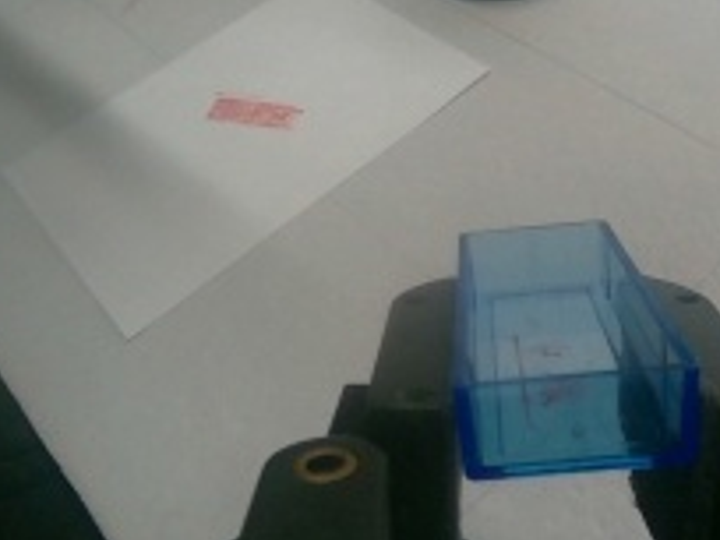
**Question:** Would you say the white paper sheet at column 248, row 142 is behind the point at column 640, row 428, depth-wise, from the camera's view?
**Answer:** Yes

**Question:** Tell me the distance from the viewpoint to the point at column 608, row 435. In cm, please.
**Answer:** 7.5 centimetres, roughly.

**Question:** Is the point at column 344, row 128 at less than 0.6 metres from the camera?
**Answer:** Yes

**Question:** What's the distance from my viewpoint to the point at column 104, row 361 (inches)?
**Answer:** The depth is 9.3 inches.

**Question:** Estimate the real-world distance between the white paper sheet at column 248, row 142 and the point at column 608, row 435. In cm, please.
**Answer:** Straight line: 21.8 centimetres.

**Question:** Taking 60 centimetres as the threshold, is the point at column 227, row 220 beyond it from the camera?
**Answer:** No

